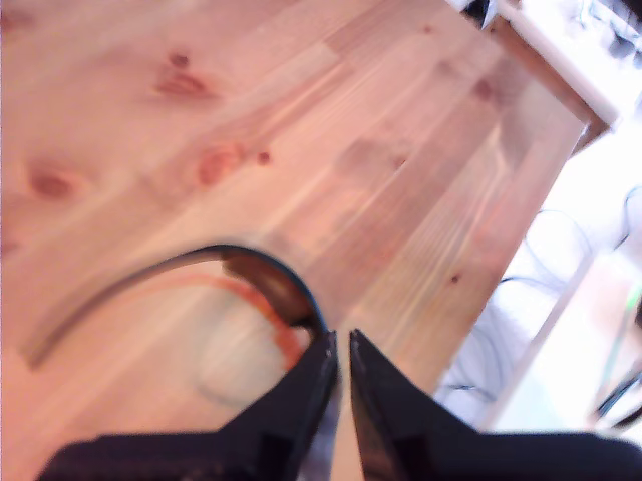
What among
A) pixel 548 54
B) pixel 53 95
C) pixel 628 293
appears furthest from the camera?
pixel 548 54

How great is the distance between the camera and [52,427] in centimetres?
24.5

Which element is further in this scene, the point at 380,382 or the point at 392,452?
the point at 380,382

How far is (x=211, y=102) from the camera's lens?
364 mm

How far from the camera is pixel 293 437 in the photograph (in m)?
0.077

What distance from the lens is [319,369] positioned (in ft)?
0.346

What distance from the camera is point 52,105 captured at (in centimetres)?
31.4

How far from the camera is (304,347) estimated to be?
1.027ft

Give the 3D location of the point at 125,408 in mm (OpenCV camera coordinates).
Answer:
(-116, 93, 261)

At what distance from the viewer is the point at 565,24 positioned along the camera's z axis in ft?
4.554

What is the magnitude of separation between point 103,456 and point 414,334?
0.312 m

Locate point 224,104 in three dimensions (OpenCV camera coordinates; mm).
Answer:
(-84, -115, 368)

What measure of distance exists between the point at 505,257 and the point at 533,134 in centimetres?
17.4

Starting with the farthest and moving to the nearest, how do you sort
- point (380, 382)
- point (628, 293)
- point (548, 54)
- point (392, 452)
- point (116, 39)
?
point (548, 54), point (628, 293), point (116, 39), point (380, 382), point (392, 452)

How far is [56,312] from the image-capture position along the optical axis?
10.50 inches

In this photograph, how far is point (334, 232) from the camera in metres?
0.359

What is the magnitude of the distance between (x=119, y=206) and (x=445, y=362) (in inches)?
10.28

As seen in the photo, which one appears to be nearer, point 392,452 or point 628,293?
point 392,452

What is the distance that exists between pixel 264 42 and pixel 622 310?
422mm

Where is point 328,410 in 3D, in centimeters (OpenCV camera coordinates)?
(0.0, 3.9, 10.9)

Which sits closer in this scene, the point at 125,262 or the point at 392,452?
the point at 392,452

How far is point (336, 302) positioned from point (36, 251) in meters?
0.196

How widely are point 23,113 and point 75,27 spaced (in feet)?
0.291
